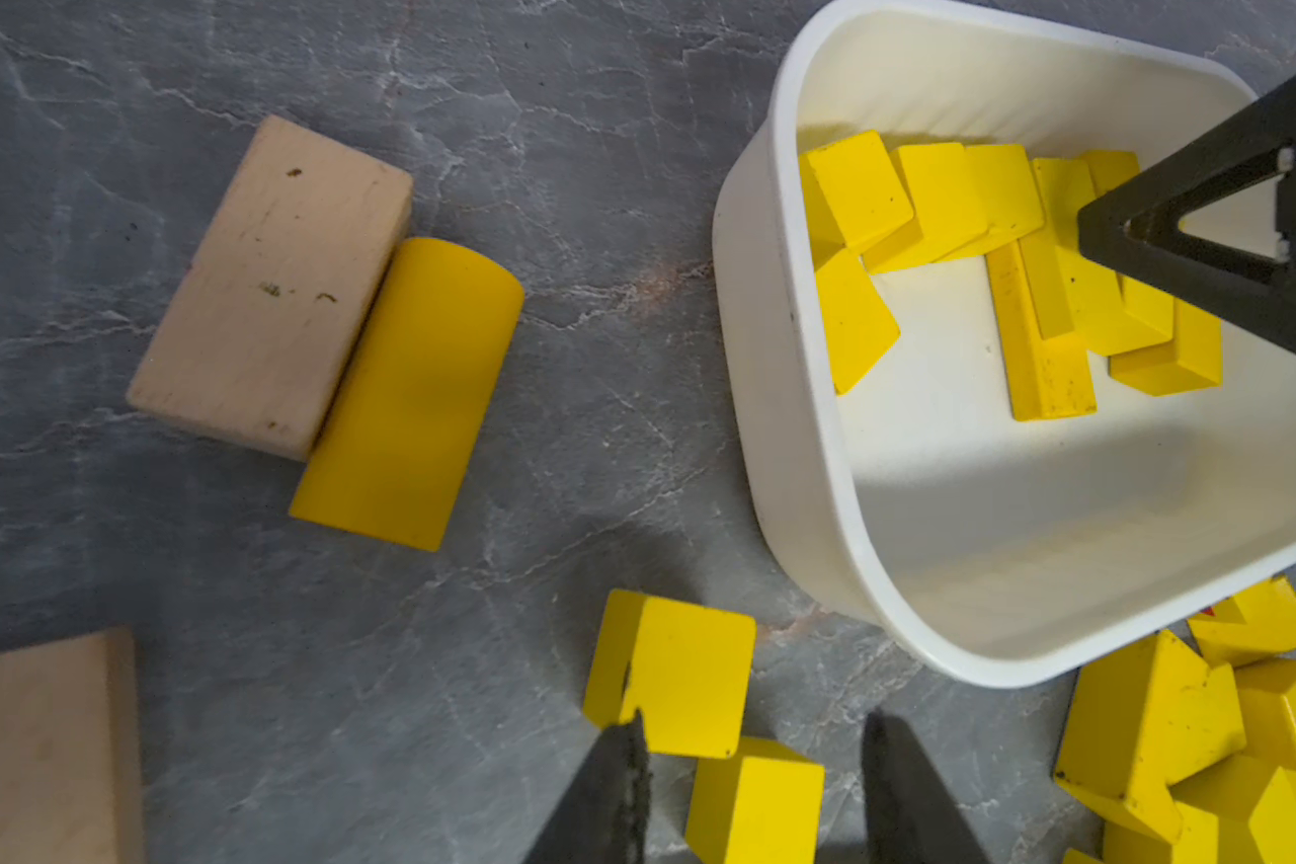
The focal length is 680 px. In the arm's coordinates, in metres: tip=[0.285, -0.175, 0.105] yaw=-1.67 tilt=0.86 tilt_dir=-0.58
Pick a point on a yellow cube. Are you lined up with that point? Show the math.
Yellow cube: pixel (755, 813)
Where the gripper would land if it went straight down: (568, 677)
Error right in the image ≈ 0.040 m
Error up in the image ≈ -0.028 m
Image right, in the arm's axes = (cos(yaw), sin(yaw)) = (cos(-1.67), sin(-1.67)) = (-0.099, -0.995)
Image up, in the arm's axes = (-sin(yaw), cos(yaw)) = (0.995, -0.099)
Move = error right * image right + error up * image up = 0.040 * (-0.099, -0.995) + (-0.028) * (0.995, -0.099) = (-0.032, -0.037) m
Target = tip + move = (0.285, -0.175) + (-0.032, -0.037) = (0.253, -0.212) m
Distance to move = sqrt((-0.032)^2 + (-0.037)^2) = 0.049 m
Lined up (within 0.02 m)? 0.049 >= 0.02, so no
